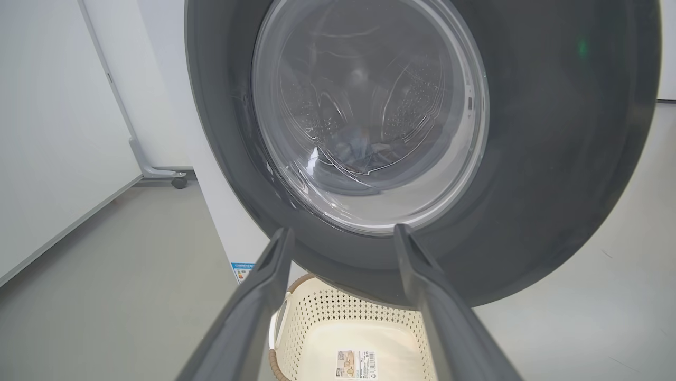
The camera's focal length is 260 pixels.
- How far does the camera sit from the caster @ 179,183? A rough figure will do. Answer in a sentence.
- The distance between the lens and the caster @ 179,183 is 923 millimeters.
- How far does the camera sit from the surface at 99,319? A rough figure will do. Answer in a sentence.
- The distance between the lens and the surface at 99,319 is 501 millimeters.
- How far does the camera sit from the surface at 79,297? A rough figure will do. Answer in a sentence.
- The distance between the lens and the surface at 79,297 is 530 millimeters.
